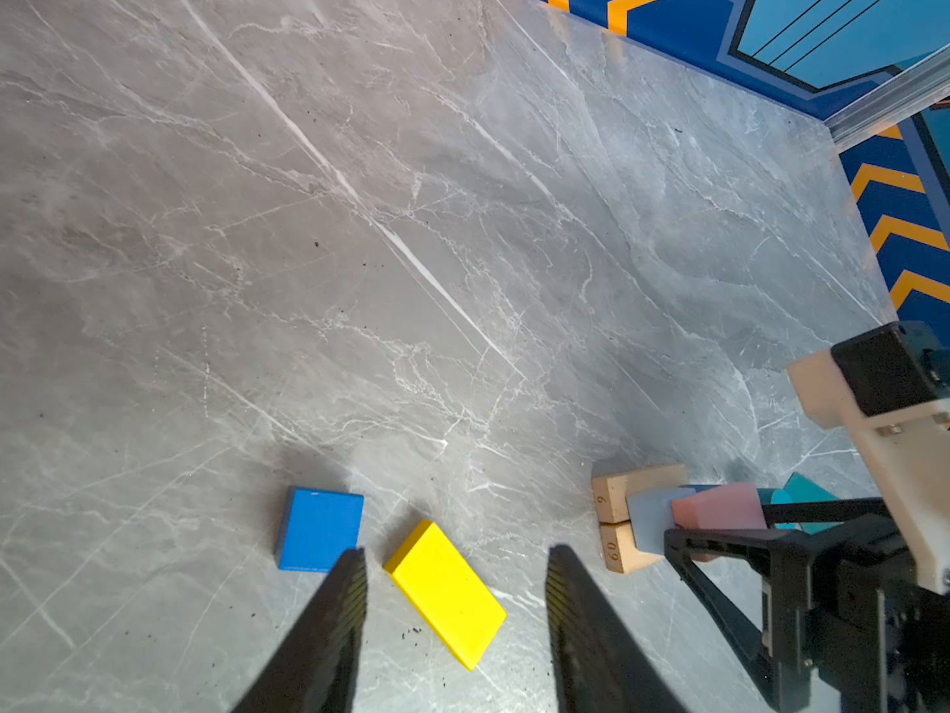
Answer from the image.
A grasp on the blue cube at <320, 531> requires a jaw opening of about 0.032 m.
